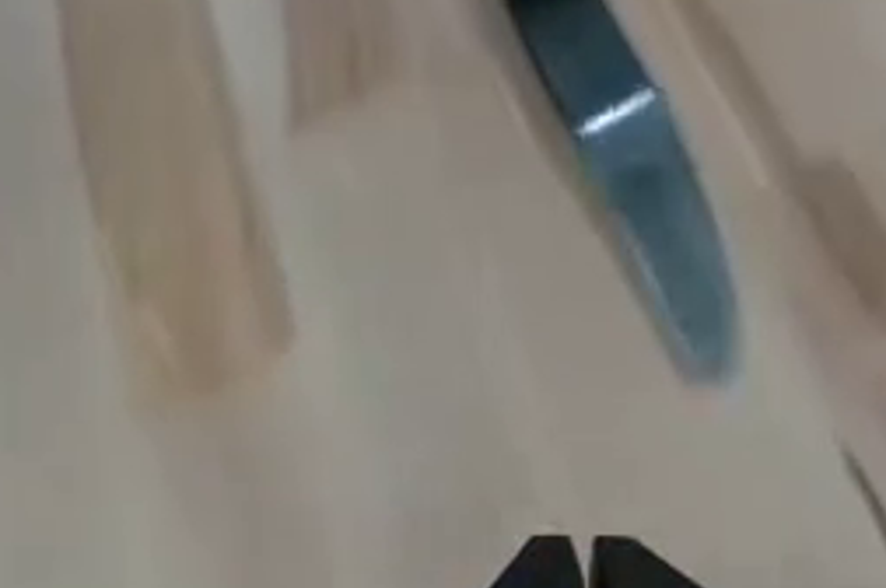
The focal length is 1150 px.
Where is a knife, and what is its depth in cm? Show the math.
Pixel: (597, 82)
Endpoints: (547, 87), (633, 47)
Apparent span = √((633 − 547)² + (87 − 47)²) = 95 px
Real span ≈ 1.8 cm
Distance = focal length × real span / apparent span = 1150 × 1.8 / 95 = 21.8 cm
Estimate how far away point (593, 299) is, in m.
0.21
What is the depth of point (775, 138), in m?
0.21
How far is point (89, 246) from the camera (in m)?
0.27
